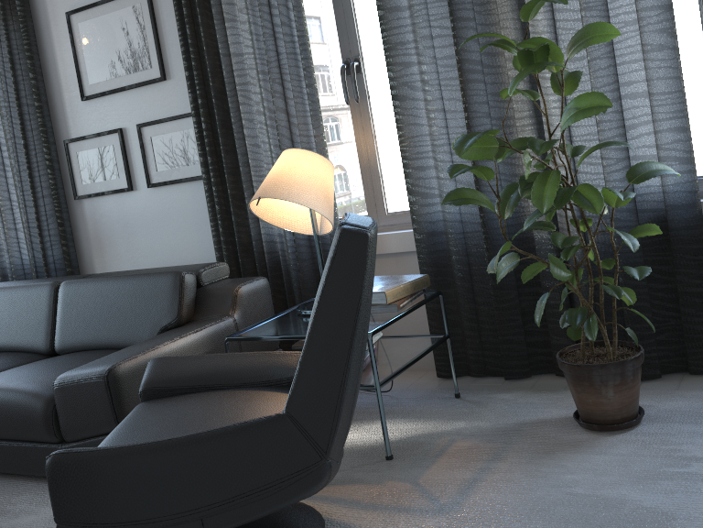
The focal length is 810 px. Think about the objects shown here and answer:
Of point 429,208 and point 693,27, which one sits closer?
point 693,27

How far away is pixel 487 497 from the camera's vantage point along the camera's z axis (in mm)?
2242

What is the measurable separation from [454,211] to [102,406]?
148 centimetres

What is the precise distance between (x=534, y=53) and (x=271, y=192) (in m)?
1.02

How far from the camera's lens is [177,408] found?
2.25 m

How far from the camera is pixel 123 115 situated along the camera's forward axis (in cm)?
407

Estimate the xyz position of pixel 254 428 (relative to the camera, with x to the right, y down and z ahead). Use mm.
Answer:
(-216, 362, 1829)

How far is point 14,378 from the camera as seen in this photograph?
2976mm

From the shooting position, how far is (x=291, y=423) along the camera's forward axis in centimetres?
186

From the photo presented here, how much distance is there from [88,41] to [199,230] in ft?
3.78

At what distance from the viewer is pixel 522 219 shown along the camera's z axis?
3106 millimetres

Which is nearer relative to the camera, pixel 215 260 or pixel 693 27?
pixel 693 27

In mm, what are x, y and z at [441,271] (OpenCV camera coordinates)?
(361, 29, 3271)

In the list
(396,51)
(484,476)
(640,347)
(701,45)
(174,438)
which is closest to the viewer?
(174,438)

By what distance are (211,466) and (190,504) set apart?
9cm

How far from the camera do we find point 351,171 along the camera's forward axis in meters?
3.56

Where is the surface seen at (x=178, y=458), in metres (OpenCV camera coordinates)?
(-0.37, 0.42, 1.77)

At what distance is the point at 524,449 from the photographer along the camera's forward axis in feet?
8.26

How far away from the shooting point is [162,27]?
384 cm

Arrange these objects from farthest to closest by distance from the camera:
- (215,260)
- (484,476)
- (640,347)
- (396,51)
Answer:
(215,260), (396,51), (640,347), (484,476)

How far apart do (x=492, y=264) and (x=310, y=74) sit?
1.36 meters

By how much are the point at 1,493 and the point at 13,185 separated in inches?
84.3
